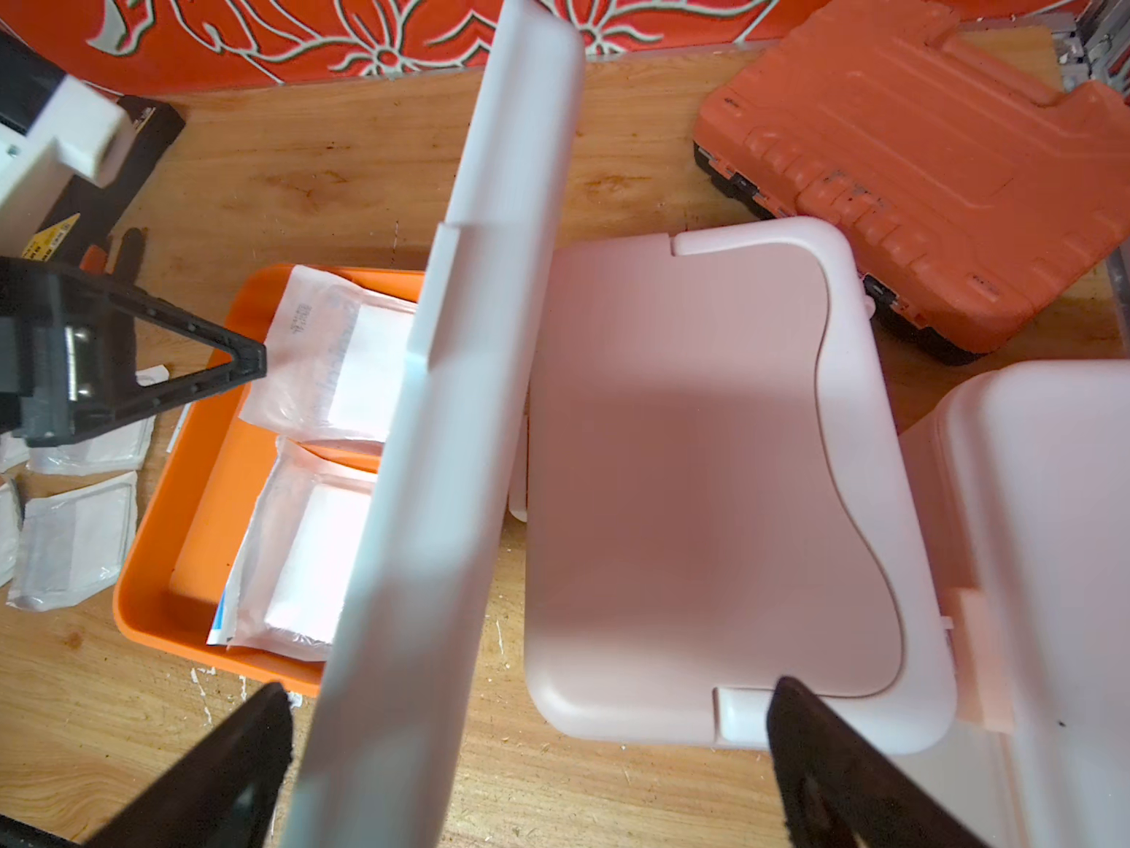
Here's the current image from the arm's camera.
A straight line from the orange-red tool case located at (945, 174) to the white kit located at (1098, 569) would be 279 millimeters long.
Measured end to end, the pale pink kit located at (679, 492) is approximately 209 millimeters.
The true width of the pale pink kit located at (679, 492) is 147 millimeters.
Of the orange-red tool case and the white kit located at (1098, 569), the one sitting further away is the orange-red tool case.
